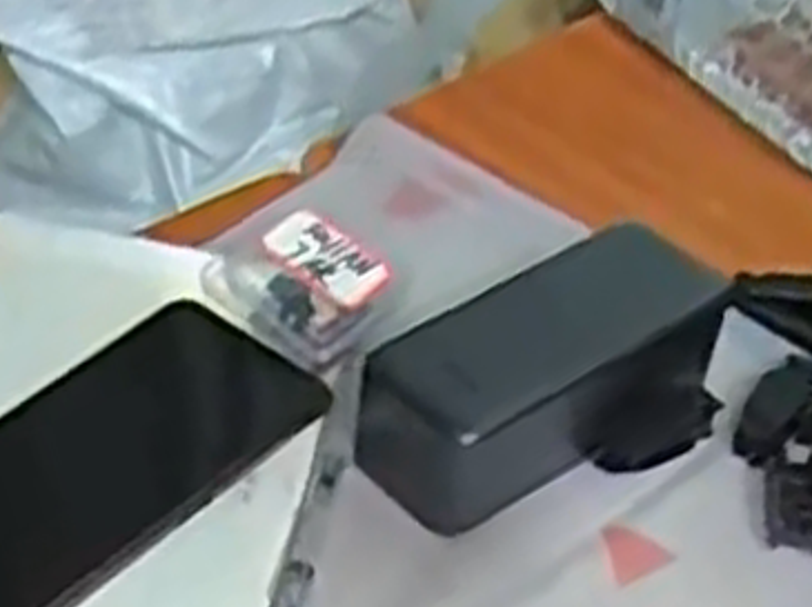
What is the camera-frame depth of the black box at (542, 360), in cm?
55.5
